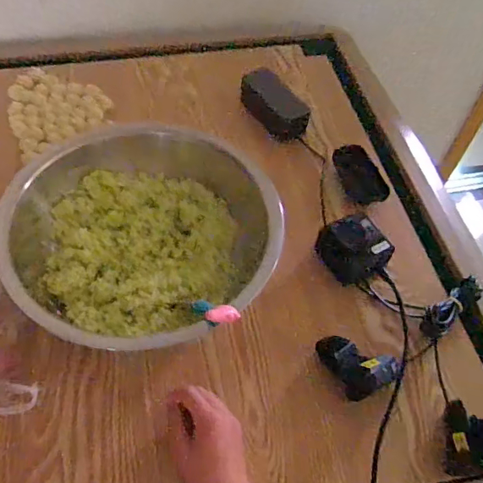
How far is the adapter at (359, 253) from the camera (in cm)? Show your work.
Edge pixels: (331, 221), (375, 276)
Physical span ≈ 9.4 cm
Span in pixels = sqrt((375 - 331)^2 + (276 - 221)^2) = 70 px
Focal length ≈ 480 px
Depth = focal length * physical span / span in pixels = 480 * 9.4 / 70 = 64.5 cm
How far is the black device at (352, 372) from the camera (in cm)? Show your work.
Edge pixels: (326, 336), (370, 396)
Physical span ≈ 8.7 cm
Span in pixels = sqrt((370 - 326)^2 + (396 - 336)^2) = 74 px
Depth = focal length * physical span / span in pixels = 480 * 8.7 / 74 = 56.4 cm
